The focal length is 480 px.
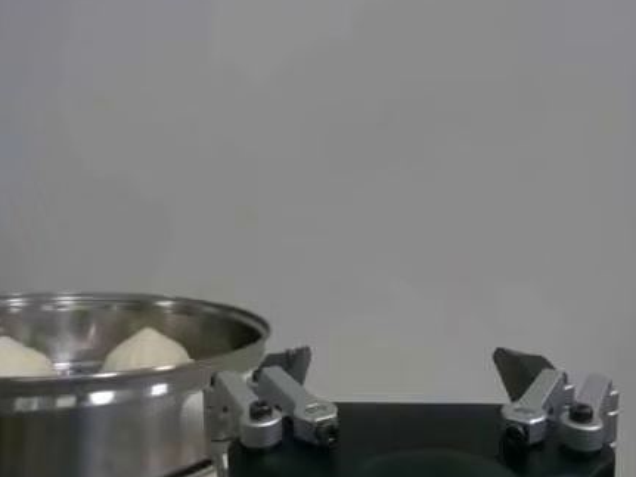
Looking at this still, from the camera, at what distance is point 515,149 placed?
540 mm

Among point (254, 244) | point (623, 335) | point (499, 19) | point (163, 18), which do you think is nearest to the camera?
point (623, 335)

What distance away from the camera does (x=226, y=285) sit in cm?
74.3

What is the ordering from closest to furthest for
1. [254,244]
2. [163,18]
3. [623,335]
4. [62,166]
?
[623,335] → [254,244] → [163,18] → [62,166]

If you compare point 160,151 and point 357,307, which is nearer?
point 357,307

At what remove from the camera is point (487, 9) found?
0.561m

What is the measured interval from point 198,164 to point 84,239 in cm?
27.5

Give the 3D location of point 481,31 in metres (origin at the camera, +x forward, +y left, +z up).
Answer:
(0.564, -0.198, 0.250)

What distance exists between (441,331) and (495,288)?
0.085 metres

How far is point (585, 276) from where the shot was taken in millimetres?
497

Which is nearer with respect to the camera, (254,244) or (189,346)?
(189,346)

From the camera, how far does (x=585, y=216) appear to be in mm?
499

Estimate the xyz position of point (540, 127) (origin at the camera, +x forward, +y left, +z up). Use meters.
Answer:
(0.529, -0.257, 0.128)

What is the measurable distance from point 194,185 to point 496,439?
69.4 cm

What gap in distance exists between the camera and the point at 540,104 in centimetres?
53.0

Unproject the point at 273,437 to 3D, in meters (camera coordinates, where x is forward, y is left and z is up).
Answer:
(0.148, 0.013, -0.060)

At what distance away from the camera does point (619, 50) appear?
1.616 feet

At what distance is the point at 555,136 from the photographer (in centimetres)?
52.2

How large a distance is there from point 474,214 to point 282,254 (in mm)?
276

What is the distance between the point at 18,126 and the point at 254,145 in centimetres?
54.3

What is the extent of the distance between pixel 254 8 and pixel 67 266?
55.3 centimetres

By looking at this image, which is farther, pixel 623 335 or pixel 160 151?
pixel 160 151

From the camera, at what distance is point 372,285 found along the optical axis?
2.060 feet
